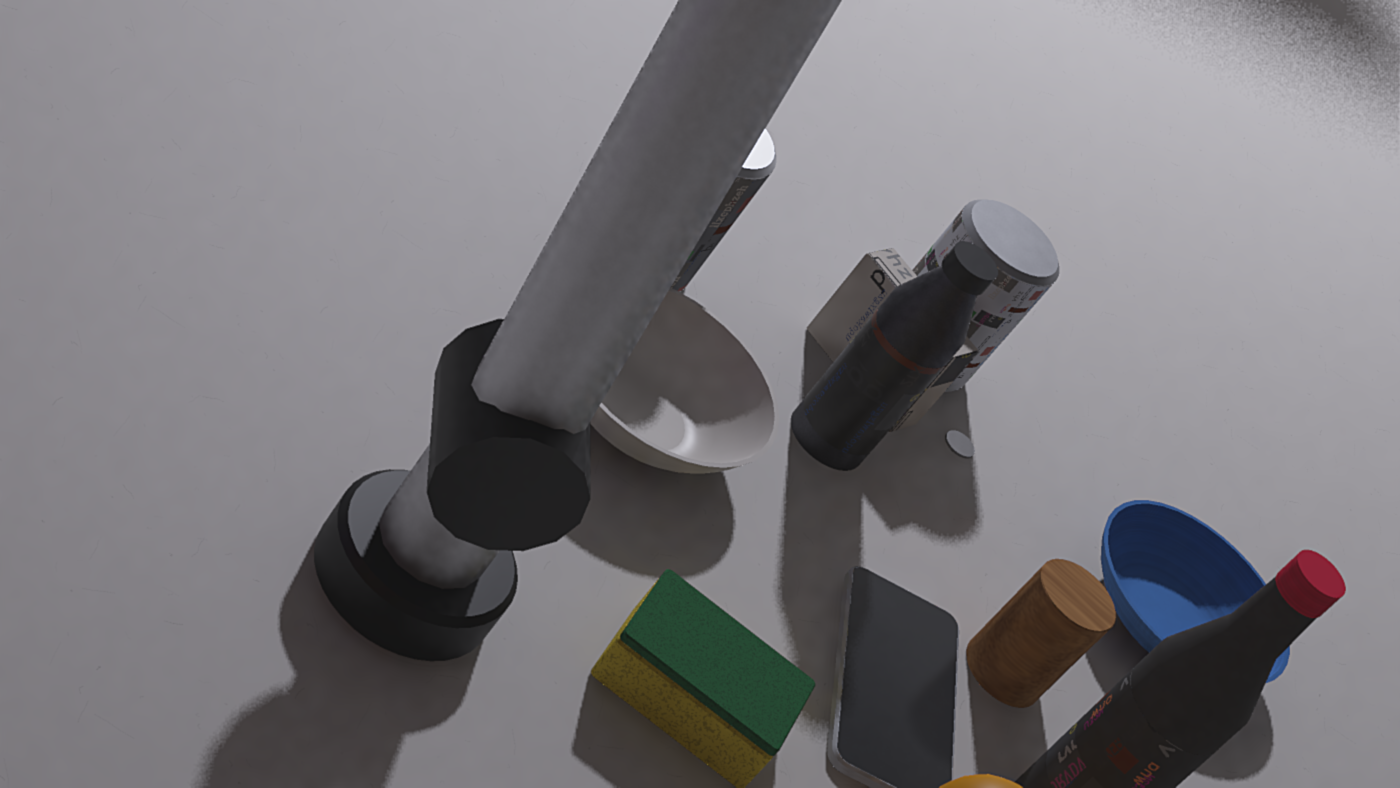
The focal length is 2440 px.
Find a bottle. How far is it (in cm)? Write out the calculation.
Position in the image: (892, 360)
Opposite edges: (812, 456), (983, 251)
Size in the image = sqrt((983 - 812)^2 + (456 - 251)^2) = 267 px
Physical size ≈ 16.5 cm
Distance from the camera = focal length * physical size / size in the image = 2440 * 16.5 / 267 = 150.8 cm
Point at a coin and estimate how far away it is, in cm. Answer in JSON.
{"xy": [959, 444], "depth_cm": 154.8}
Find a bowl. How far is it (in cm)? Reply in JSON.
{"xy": [1172, 573], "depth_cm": 156.8}
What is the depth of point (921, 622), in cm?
139.3
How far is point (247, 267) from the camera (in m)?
1.305
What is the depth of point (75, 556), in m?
1.109
